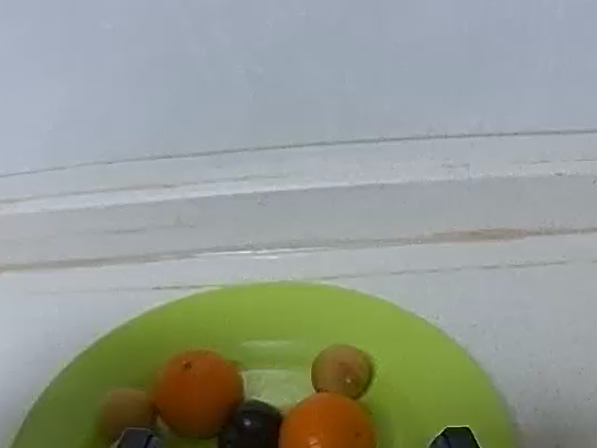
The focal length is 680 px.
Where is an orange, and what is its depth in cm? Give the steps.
Pixel: (325, 436)
Opposite edges: (279, 441), (375, 441)
Span in the image = 375 - 279 = 96 px
True span ≈ 3.7 cm
Depth = focal length · true span / span in the image = 680 · 3.7 / 96 = 26.2 cm
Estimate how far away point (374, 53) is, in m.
0.35
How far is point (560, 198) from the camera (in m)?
0.38
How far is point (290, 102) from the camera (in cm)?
36.7
